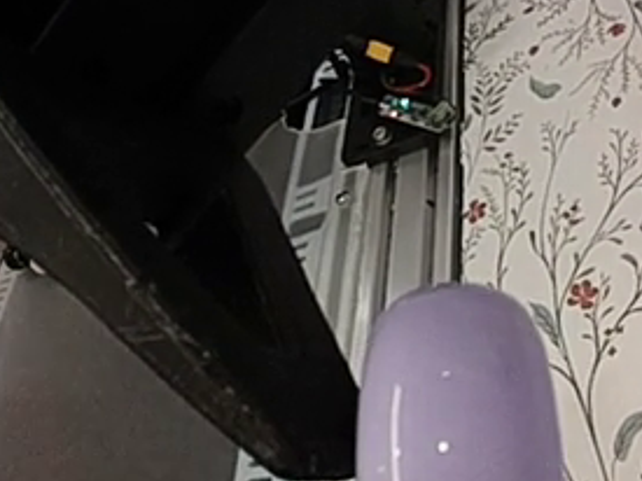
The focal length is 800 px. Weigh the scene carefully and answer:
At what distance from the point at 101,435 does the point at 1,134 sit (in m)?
0.464

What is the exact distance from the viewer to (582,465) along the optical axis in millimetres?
317

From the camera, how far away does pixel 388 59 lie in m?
0.473

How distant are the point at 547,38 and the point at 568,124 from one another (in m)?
0.084

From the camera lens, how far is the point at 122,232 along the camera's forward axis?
91 mm

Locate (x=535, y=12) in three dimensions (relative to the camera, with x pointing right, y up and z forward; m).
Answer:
(0.143, 0.152, 0.504)

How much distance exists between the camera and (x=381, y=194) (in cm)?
49.1

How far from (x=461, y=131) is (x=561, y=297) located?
0.487 feet

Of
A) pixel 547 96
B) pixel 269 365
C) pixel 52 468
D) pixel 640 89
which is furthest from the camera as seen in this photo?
pixel 52 468

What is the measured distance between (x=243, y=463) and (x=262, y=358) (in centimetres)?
35.8

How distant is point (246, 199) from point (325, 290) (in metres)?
0.337

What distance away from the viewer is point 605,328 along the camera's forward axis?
34.6 cm

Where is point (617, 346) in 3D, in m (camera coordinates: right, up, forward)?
(0.130, -0.050, 0.337)

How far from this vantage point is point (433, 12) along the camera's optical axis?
55.8cm

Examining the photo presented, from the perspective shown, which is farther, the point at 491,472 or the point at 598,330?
the point at 598,330

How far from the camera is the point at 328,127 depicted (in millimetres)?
564

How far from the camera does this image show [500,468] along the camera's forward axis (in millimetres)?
70

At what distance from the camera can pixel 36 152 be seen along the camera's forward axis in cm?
9.2

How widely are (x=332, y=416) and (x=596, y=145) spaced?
356 mm

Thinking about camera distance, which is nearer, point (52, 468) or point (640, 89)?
point (640, 89)

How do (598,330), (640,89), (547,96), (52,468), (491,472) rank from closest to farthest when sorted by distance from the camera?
(491,472) < (598,330) < (640,89) < (547,96) < (52,468)

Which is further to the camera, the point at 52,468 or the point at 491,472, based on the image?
the point at 52,468

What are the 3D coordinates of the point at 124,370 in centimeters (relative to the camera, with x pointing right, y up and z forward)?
(-13.7, -9.1, 54.3)
